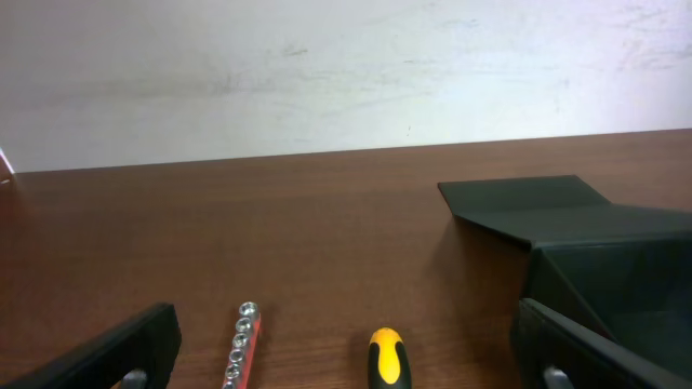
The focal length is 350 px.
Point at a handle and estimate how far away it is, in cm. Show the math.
Position in the image: (387, 361)
Opposite edges: (369, 358), (407, 358)
Size in the image = 407 - 369 = 38 px
Actual size ≈ 2.6 cm
Depth = focal length × actual size / size in the image = 350 × 2.6 / 38 = 23.9 cm
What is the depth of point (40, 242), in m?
0.415
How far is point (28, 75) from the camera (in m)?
0.512
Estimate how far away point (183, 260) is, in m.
0.377
